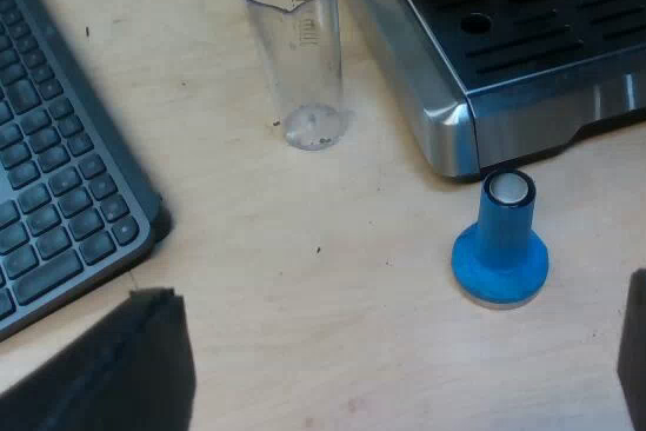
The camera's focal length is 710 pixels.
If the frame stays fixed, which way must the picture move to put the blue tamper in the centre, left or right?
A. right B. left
B
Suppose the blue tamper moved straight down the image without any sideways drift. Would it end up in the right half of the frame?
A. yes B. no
A
